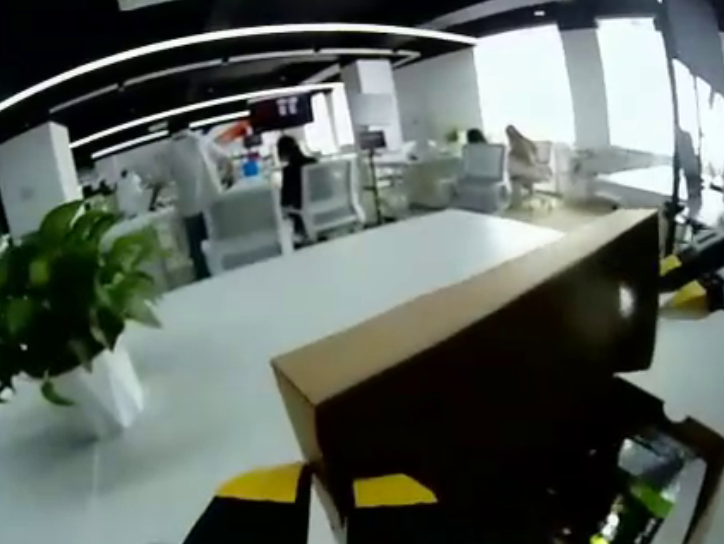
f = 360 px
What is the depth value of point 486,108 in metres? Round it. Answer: 4.7 m
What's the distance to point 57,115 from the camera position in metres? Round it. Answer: 3.7 m
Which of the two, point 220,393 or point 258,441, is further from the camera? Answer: point 220,393
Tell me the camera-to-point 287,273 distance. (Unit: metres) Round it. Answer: 0.9 m
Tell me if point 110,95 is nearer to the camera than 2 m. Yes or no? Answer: no
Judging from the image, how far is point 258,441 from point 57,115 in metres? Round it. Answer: 6.1 m
